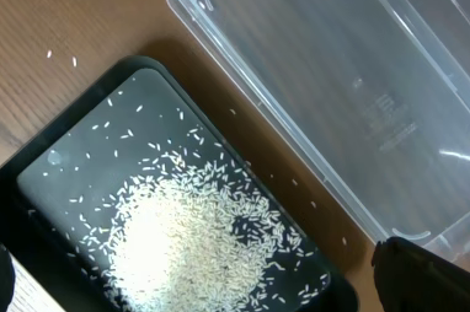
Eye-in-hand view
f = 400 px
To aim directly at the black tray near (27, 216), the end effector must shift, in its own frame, down.
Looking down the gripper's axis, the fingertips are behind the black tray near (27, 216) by 20 cm.
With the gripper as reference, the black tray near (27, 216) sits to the left.
